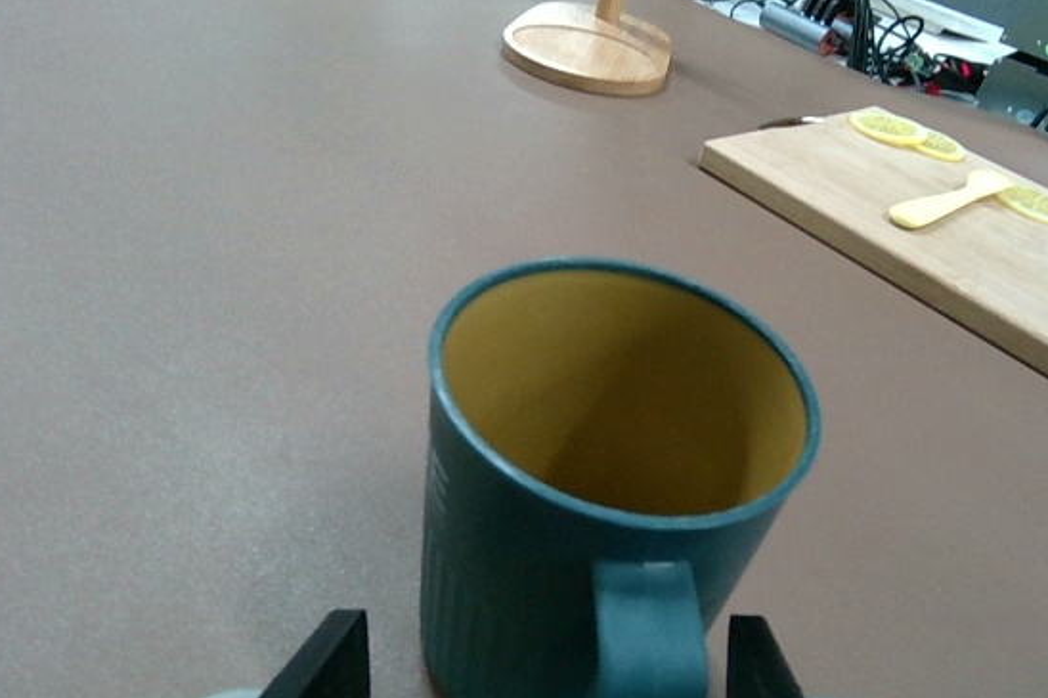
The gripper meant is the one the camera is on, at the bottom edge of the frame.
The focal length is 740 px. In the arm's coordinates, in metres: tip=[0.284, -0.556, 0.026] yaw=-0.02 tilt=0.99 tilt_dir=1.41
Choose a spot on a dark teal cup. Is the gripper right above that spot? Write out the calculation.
Dark teal cup: at (624, 425)
Spot straight below the gripper: (539, 696)
Gap right in the picture ≈ 0.017 m
Gap up in the picture ≈ 0.069 m
Picture right, in the arm's axes = (cos(yaw), sin(yaw)) = (cos(-0.02), sin(-0.02)) = (1.000, -0.020)
Picture up, in the arm's axes = (-sin(yaw), cos(yaw)) = (0.020, 1.000)
Move = gap right · picture right + gap up · picture up = 0.017 · (1.000, -0.020) + 0.069 · (0.020, 1.000) = (0.018, 0.069) m
Target = tip + move = (0.284, -0.556) + (0.018, 0.069) = (0.302, -0.487) m
Length of the move = √(0.018² + 0.069²) = 0.071 m
Lined up (within 0.02 m)? 0.071 ≥ 0.02, so no
